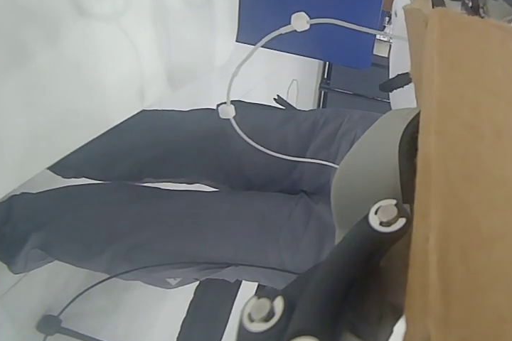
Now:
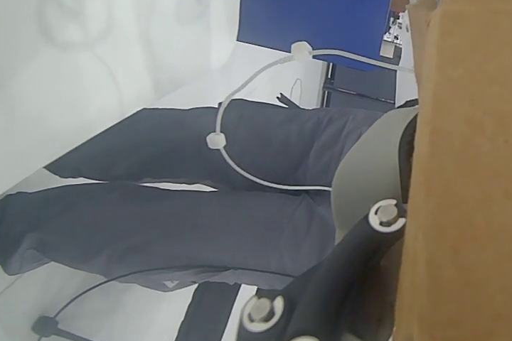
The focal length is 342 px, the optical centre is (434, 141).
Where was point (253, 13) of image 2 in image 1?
[252, 11]
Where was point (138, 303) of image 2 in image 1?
[141, 301]
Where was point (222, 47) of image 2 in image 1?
[223, 47]
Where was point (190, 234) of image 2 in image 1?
[192, 230]
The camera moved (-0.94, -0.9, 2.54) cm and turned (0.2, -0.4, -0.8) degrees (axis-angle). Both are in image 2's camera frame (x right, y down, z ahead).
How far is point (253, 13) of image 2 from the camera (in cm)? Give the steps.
Match in image 1: (252, 11)
Lens distortion: small
Corrected for the turn = (252, 11) rotated by (-0.2, 0.4, 0.8) degrees = (257, 10)
Parallax in x = 257 - 253 = 4 px, too small to triangulate
Depth by eye ≈ 54.3 cm
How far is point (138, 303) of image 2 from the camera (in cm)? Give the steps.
Match in image 1: (141, 301)
Lens distortion: too large to triangulate
Depth by eye ≈ 127.5 cm
